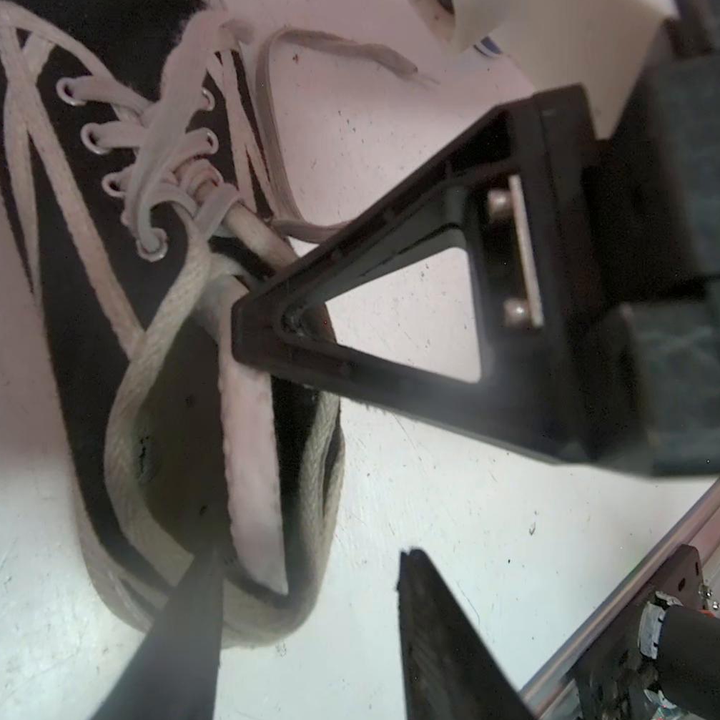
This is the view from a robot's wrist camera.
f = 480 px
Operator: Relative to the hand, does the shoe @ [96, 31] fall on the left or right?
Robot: Left.
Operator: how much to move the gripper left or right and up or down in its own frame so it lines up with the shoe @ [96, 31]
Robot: Left 0.064 m / up 0.092 m.
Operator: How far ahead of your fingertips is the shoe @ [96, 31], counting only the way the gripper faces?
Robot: About 0.104 m.
